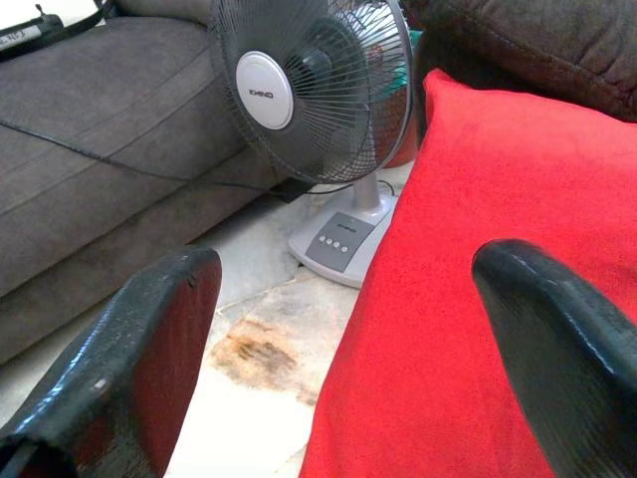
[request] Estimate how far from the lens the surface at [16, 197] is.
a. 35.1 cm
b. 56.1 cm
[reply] b
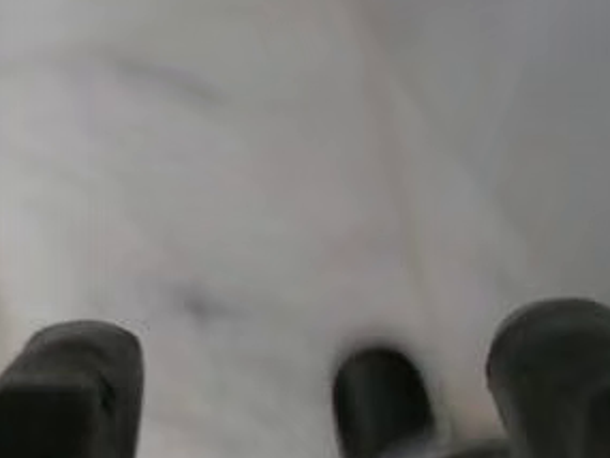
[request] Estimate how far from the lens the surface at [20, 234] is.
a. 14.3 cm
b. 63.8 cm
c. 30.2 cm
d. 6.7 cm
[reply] b
